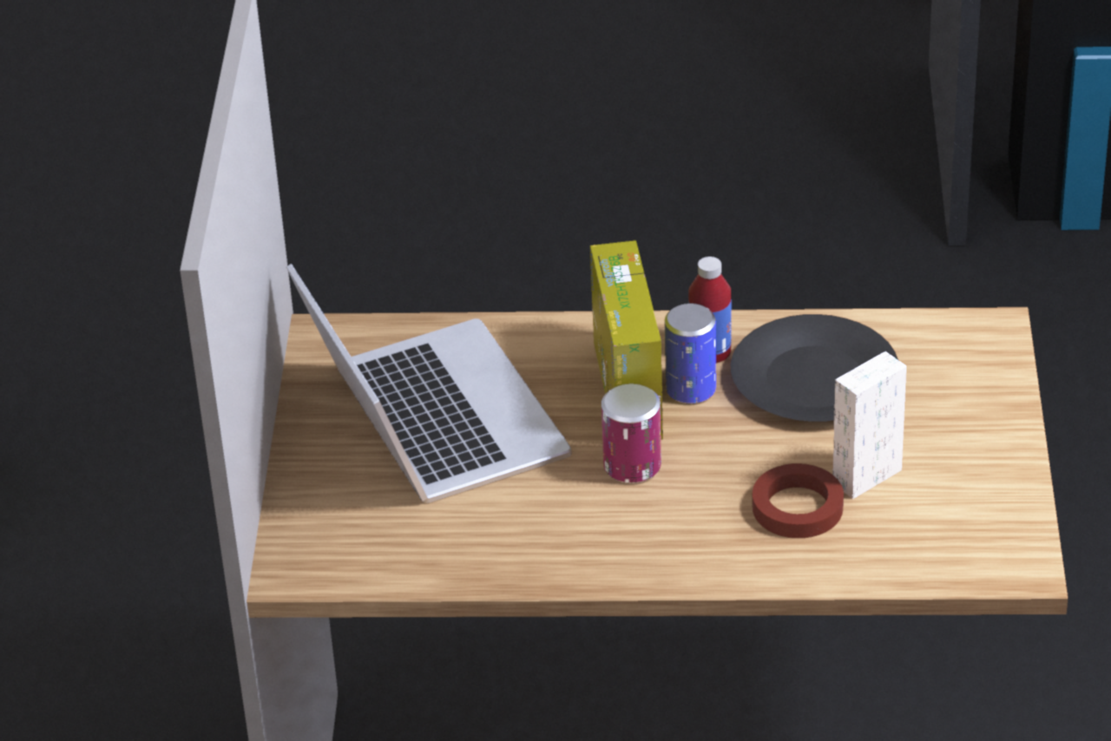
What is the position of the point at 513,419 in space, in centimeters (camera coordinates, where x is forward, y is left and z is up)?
(399.9, 5.5, -6.4)

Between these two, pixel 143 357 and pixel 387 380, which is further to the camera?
pixel 143 357

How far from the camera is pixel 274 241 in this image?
13.271ft

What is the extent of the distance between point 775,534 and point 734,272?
167.8cm

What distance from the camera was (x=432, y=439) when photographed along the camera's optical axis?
3.972 metres

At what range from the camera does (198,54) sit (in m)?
6.065

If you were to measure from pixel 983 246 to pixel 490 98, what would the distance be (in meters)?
1.028

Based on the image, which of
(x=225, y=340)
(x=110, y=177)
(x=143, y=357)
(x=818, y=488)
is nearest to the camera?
(x=225, y=340)

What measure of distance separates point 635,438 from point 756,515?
0.589ft

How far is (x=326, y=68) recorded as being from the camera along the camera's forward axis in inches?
236.53

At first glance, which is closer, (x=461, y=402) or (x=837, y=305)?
(x=461, y=402)

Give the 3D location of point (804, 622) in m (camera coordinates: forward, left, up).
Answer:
(4.775, -0.387, -0.392)

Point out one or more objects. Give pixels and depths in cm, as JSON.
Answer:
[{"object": "can", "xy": [690, 353], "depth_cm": 396.8}]

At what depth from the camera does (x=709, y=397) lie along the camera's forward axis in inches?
158.62

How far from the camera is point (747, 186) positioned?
5.657 meters

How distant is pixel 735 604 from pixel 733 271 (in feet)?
5.842

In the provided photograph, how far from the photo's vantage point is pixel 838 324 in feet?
13.505

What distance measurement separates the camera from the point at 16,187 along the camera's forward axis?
226.02 inches
